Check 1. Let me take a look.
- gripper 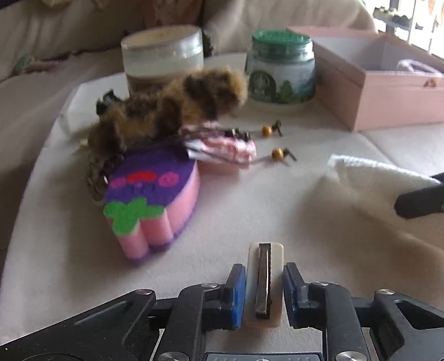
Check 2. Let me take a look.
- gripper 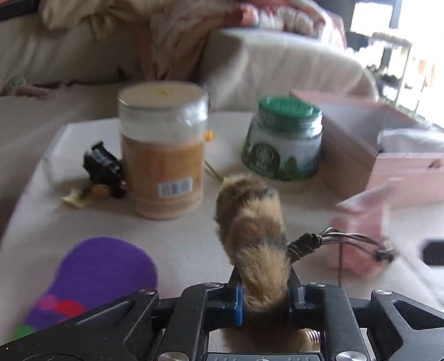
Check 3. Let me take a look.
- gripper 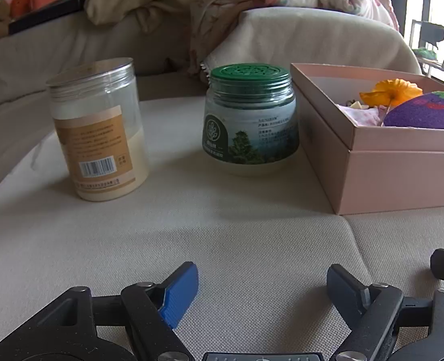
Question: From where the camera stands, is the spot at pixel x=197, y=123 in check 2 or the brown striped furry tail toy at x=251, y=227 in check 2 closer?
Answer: The brown striped furry tail toy at x=251, y=227 in check 2.

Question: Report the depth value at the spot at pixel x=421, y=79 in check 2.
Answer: 1.861 meters.

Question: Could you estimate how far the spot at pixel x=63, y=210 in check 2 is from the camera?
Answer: 0.257 meters.

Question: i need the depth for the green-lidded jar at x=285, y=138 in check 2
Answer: 0.278 meters.

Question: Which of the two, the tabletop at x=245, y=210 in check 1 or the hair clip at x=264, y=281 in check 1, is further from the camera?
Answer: The tabletop.

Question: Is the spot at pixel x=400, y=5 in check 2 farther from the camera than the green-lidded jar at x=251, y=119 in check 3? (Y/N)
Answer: Y.

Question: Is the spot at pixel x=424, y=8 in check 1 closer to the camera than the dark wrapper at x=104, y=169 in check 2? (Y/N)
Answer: N.

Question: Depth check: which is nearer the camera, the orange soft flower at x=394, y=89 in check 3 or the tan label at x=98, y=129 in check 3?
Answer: The tan label.

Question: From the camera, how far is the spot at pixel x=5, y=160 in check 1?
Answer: 0.465 meters.

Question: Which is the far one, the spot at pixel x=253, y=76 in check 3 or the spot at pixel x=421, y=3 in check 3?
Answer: The spot at pixel x=421, y=3 in check 3.

